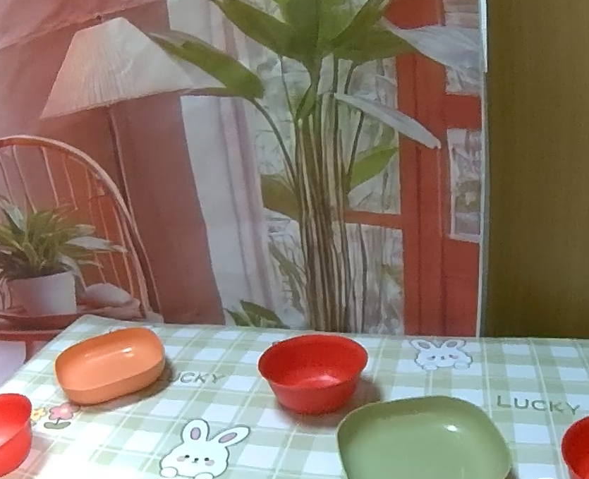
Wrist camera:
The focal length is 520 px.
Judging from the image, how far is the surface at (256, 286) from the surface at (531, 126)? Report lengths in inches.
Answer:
The distance is about 18.6 inches.
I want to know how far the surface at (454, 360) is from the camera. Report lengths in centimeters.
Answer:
I'd say 64.4 centimeters.
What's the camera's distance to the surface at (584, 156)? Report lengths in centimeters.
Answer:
Approximately 65.0 centimeters.
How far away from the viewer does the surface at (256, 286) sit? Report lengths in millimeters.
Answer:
Roughly 828 millimeters.
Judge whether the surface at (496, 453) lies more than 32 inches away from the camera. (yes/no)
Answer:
No
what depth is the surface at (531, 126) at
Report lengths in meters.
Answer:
Approximately 0.659 meters.
